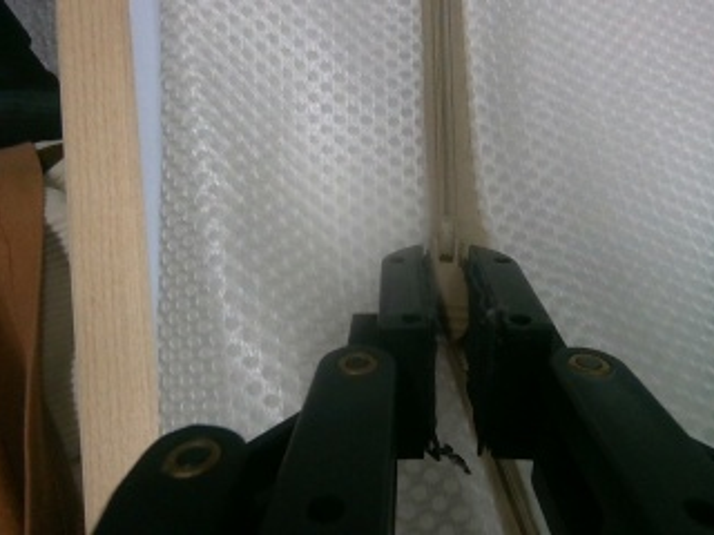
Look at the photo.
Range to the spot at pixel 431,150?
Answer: Around 10.7 centimeters.
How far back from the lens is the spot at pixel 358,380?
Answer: Roughly 6.6 centimeters.
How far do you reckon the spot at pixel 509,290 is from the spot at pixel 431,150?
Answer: Straight line: 4.2 centimeters.
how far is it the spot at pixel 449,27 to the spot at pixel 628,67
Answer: 5.6 centimeters or so.
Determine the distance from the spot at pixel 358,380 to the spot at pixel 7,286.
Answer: It's about 16.5 centimeters.
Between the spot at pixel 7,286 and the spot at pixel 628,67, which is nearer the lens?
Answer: The spot at pixel 628,67 is closer to the camera.
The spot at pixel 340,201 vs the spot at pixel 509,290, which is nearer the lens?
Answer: That's the spot at pixel 509,290.
